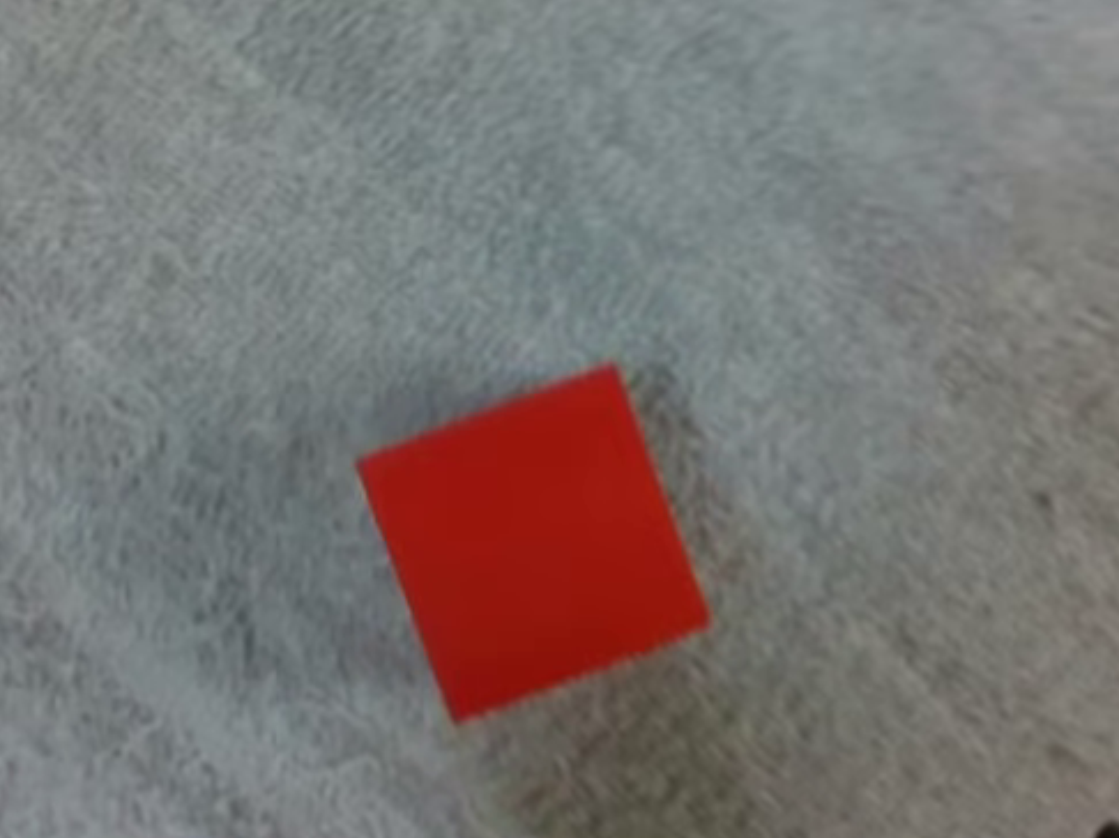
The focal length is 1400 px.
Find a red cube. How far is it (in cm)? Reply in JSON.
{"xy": [521, 514], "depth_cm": 19.3}
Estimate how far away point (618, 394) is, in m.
0.20
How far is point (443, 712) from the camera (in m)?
0.23
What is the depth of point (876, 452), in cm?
23.1
